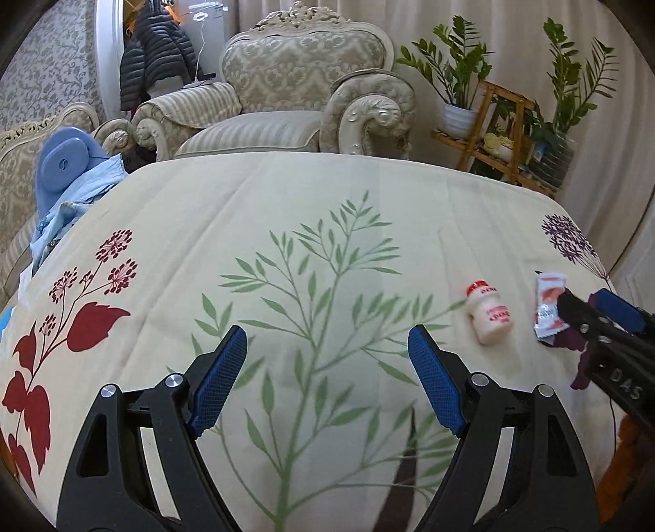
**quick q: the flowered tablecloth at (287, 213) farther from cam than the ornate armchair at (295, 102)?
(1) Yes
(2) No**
(2) No

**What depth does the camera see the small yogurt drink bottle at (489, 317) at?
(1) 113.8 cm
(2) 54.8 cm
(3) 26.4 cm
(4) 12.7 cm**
(4) 12.7 cm

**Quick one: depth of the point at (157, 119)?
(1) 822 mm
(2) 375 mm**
(1) 822 mm

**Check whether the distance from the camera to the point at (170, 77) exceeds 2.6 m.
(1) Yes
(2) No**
(2) No

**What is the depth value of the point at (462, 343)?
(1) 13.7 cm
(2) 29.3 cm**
(1) 13.7 cm

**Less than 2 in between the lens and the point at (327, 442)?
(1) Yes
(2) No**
(2) No

